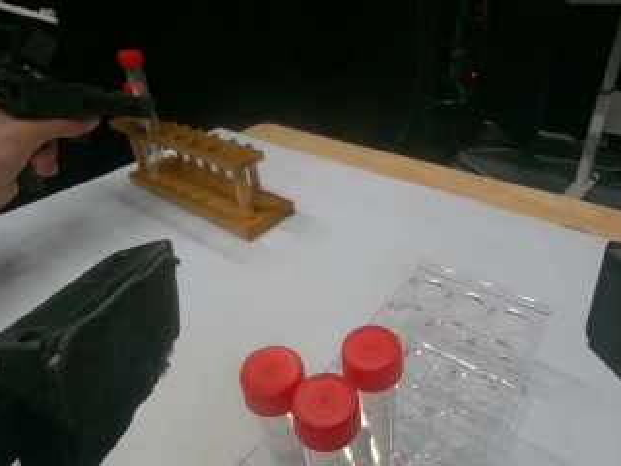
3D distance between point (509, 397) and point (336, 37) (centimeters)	156.3
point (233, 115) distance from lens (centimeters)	151.4
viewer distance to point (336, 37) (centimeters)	153.1
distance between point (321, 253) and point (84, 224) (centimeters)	28.3
